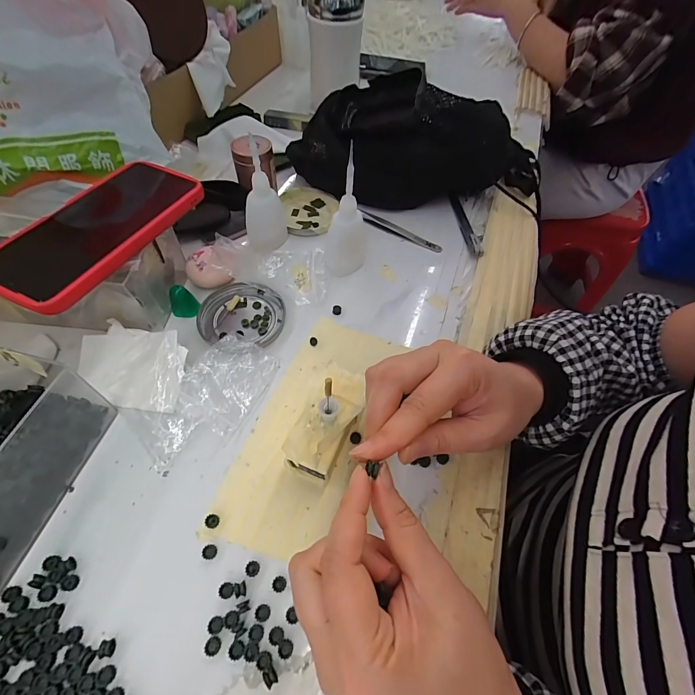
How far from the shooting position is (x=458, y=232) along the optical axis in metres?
0.418

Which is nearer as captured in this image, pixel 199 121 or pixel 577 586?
pixel 577 586

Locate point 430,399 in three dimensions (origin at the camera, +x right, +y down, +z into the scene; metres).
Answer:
(0.045, 0.028, 0.189)

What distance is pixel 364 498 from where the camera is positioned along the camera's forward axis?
0.540 feet

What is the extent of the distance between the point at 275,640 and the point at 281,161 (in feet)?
1.623

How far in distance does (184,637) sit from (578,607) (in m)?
0.227

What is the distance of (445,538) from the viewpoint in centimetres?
24.3

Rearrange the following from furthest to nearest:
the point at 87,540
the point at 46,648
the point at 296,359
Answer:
the point at 296,359 → the point at 87,540 → the point at 46,648

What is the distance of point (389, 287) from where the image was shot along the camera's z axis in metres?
0.366

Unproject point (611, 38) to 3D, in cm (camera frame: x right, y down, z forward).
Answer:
(43.9, -51.4, 58.1)

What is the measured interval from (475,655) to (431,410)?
105 mm

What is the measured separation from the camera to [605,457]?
9.34 inches

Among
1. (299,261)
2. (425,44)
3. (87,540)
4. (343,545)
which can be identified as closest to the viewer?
(343,545)

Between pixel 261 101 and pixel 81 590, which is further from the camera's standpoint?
pixel 261 101

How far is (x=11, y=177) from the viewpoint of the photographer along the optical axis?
1.115 feet

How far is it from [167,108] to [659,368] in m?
0.624

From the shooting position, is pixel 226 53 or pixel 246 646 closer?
pixel 246 646

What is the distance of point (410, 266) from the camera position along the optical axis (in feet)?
1.265

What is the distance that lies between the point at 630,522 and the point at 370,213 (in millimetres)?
366

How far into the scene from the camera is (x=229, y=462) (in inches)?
10.39

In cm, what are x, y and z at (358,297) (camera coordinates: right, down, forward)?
(1.1, -5.1, 35.5)

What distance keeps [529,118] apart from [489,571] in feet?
2.221

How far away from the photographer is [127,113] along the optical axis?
37.4cm
